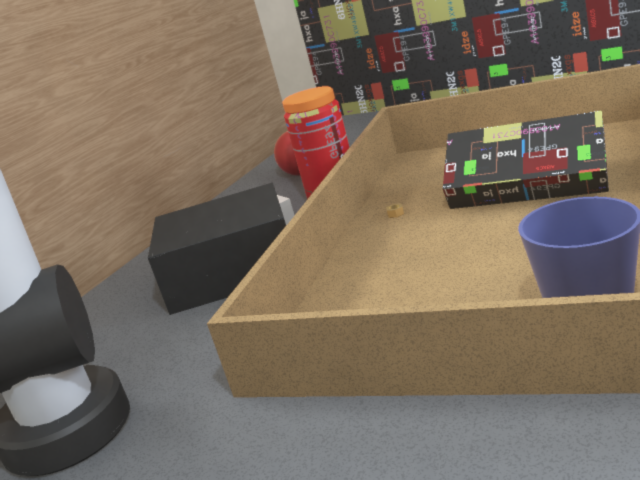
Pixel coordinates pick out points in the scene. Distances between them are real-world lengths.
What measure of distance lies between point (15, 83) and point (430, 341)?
0.69m

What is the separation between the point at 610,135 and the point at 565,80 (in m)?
0.10

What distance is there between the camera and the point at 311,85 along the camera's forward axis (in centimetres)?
488.4

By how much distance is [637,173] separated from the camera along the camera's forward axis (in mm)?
838

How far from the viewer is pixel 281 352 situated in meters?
0.60

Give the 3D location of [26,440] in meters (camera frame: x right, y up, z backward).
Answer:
(-0.235, -0.161, -0.594)

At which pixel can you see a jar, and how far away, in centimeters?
[315, 134], 95.3 centimeters

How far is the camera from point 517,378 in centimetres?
53.9

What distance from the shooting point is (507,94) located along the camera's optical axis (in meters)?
1.04

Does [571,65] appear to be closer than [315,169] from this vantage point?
No

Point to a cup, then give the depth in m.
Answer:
[587, 260], 0.542 m

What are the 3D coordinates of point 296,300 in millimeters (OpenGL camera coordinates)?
(-24, -61, -751)

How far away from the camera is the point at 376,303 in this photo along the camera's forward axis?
0.72 m

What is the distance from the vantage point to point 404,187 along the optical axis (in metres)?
0.99

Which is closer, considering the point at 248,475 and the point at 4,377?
the point at 248,475

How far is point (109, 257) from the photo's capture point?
1.09 meters

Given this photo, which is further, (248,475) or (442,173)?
(442,173)

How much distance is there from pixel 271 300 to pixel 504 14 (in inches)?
31.29

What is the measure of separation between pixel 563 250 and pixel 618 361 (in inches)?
3.45
